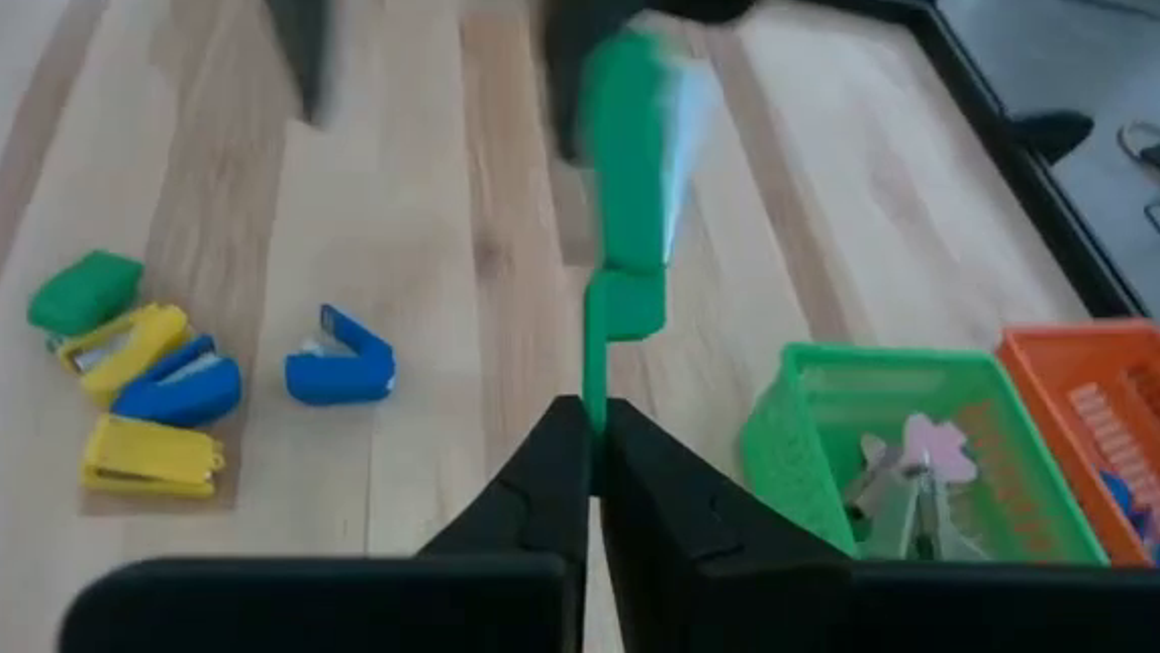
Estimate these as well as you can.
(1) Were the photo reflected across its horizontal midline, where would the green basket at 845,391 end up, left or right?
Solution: Right.
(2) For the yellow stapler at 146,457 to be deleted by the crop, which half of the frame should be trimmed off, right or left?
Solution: Left.
